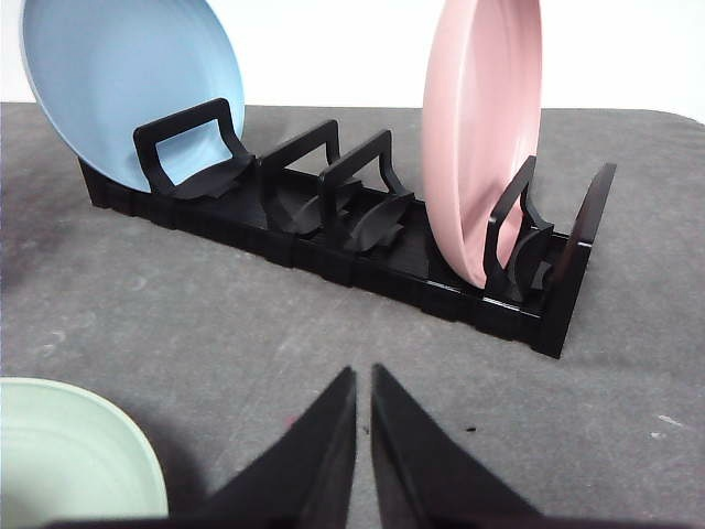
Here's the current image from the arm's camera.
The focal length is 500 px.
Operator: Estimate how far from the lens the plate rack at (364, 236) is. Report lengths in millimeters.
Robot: 363 mm
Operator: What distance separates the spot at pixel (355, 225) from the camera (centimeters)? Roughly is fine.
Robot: 41 cm
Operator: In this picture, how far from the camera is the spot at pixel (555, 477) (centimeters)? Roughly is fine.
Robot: 23 cm
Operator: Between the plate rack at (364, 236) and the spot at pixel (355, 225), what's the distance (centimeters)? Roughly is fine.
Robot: 4 cm
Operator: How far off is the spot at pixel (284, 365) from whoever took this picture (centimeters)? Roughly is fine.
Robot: 28 cm
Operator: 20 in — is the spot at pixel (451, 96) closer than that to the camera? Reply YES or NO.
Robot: YES
